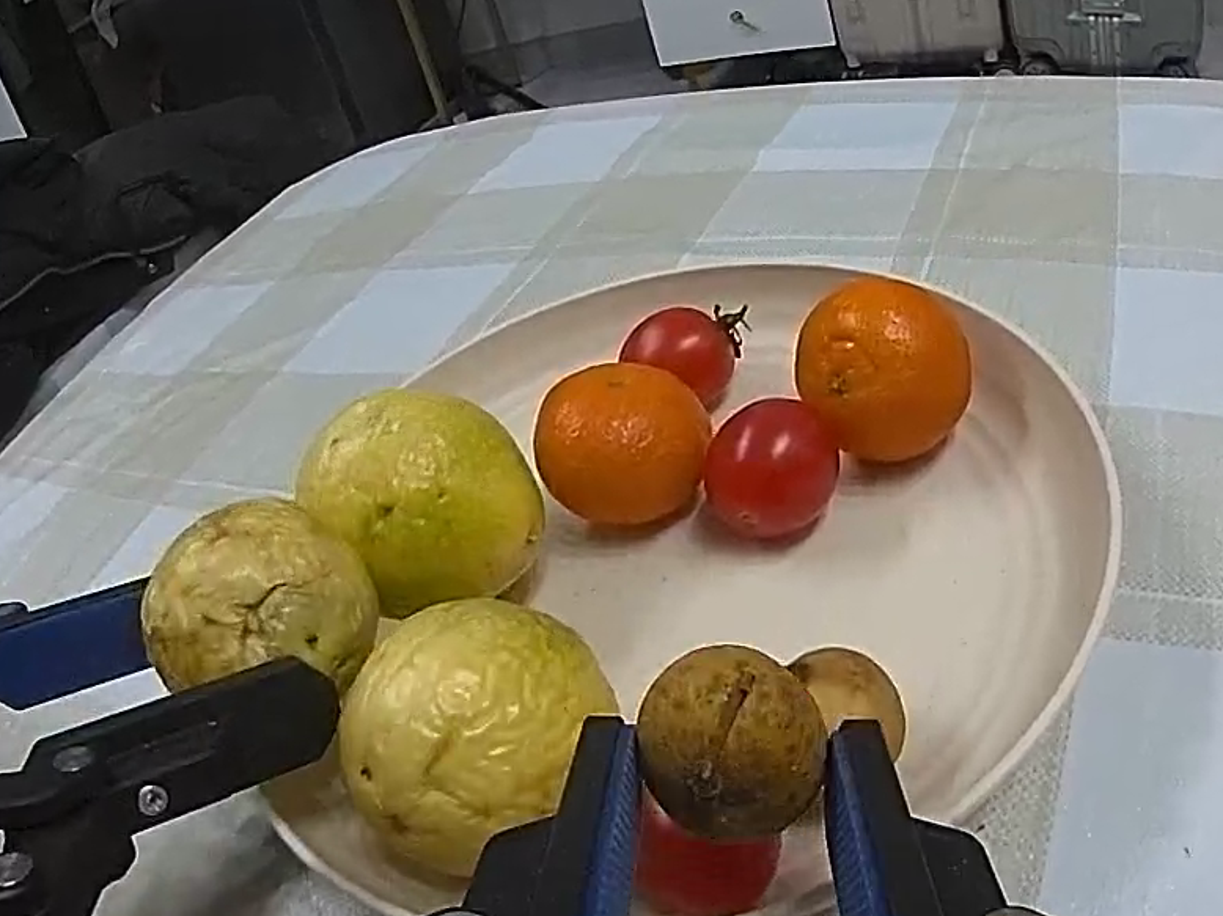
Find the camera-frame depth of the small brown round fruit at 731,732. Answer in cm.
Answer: 11 cm
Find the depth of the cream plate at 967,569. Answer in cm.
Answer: 20 cm
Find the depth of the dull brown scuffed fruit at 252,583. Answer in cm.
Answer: 16 cm
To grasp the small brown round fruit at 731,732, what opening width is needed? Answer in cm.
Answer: 2 cm
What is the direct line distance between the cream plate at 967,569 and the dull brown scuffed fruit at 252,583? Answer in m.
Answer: 0.14 m
